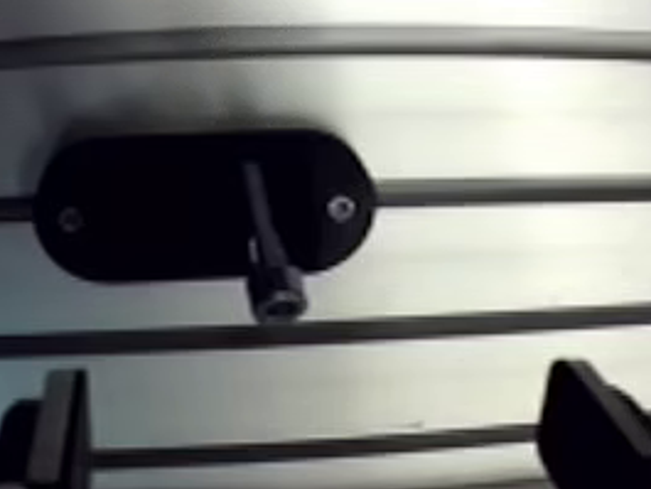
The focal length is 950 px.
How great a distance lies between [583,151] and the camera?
1.010ft

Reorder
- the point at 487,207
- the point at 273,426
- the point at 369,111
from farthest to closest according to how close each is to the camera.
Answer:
the point at 273,426 → the point at 487,207 → the point at 369,111

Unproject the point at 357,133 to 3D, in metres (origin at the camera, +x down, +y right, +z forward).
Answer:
(-0.034, 0.010, 0.292)

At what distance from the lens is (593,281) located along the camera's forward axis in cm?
33.0

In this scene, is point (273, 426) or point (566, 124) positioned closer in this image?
point (566, 124)

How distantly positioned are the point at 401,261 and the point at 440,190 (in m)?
0.027

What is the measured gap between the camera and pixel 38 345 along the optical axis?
0.307 m

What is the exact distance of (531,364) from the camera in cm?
34.1

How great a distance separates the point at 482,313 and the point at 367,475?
0.252 feet

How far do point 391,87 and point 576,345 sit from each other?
0.405 ft

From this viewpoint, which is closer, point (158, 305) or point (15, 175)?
point (15, 175)

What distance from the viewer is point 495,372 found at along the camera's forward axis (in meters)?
0.340

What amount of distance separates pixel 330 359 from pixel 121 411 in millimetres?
75

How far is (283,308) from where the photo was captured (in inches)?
9.98

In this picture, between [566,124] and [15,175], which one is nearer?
[15,175]

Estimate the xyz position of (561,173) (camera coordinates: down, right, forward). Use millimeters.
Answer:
(-24, 80, 310)

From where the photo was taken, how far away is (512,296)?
327 millimetres

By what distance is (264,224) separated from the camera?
262mm

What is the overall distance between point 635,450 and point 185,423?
0.694 feet

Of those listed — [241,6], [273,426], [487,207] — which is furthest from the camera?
[273,426]

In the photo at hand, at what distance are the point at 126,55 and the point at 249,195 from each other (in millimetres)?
56

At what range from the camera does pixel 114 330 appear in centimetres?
30.6

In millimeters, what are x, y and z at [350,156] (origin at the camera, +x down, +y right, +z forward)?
(-27, 8, 286)
